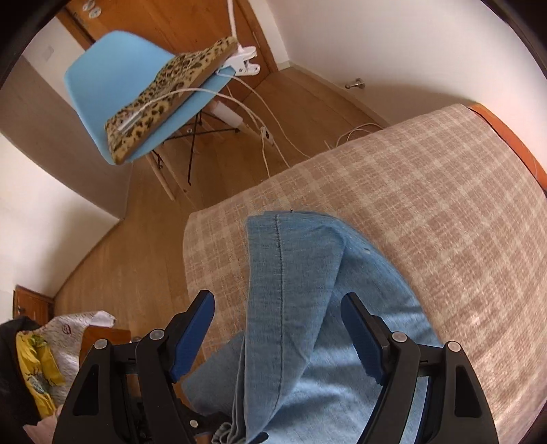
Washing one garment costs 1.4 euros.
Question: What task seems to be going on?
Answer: Folding or spreading out cloth

Question: Is the wooden floor @ column 144, row 260 more remote from the camera than the spot at pixel column 333, row 276?
Answer: yes

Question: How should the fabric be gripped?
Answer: Pinch an edge or fold gently

Question: For the log: distance between the leopard cushion @ column 171, row 92 and the wooden floor @ column 144, row 260? I need it in centimetres. A rough figure will do. Use a full sentence.
Answer: From the leopard cushion @ column 171, row 92 to the wooden floor @ column 144, row 260 it is 72 centimetres.

Question: Order the leopard cushion @ column 171, row 92 and the spot at pixel column 237, row 169 by distance to the camera: which is closest? Use a full sentence.
Answer: Between the leopard cushion @ column 171, row 92 and the spot at pixel column 237, row 169, the one closer to the camera is the leopard cushion @ column 171, row 92.

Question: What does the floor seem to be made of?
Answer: Wood, or wood-look laminate

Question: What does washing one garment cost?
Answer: 1.4 euros

